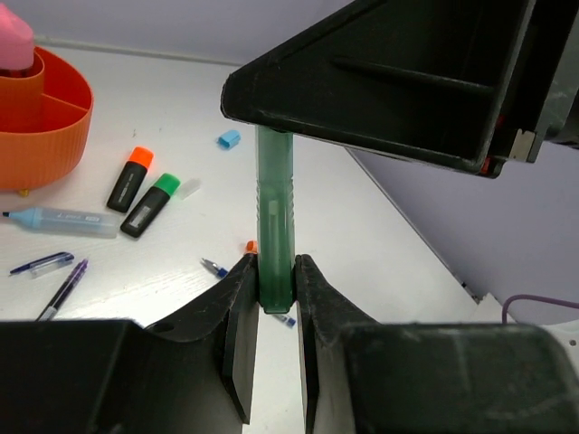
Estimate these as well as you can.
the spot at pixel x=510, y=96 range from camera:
10 centimetres
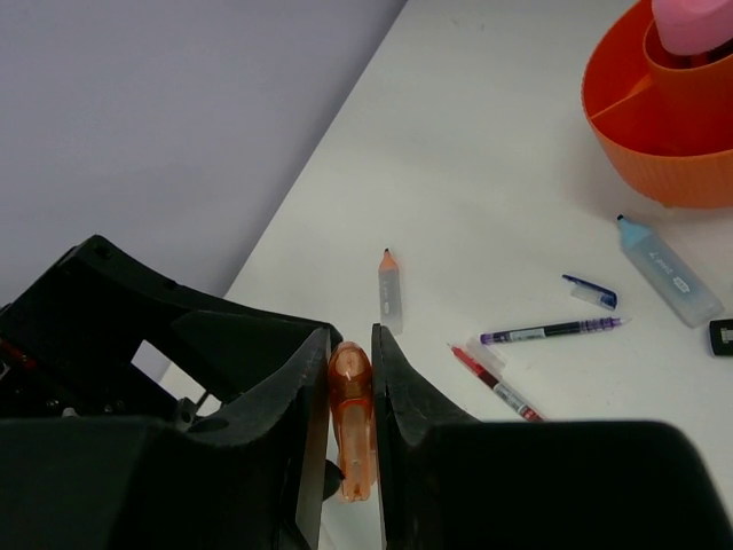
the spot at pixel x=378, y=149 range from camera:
60 centimetres
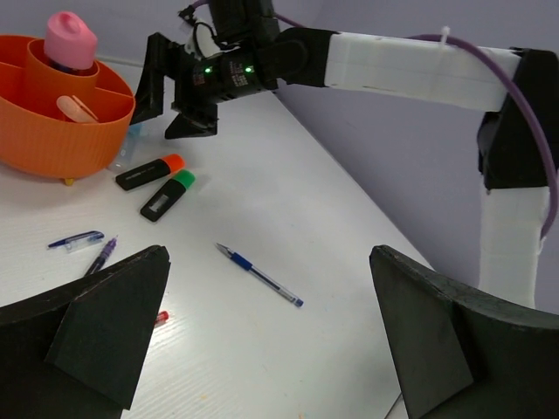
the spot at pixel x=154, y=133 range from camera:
53 centimetres
